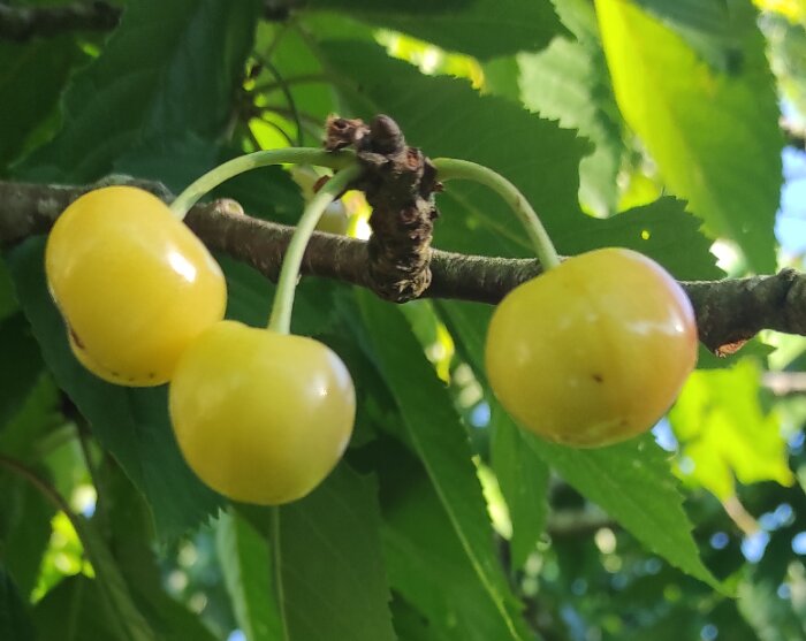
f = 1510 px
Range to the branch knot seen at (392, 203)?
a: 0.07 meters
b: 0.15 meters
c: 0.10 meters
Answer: b
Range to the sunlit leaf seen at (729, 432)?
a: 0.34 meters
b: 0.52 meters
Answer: a
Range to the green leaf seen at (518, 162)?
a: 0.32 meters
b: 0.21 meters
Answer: b
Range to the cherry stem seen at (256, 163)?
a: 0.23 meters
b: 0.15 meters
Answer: b
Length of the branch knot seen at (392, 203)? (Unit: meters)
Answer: 0.02 meters.
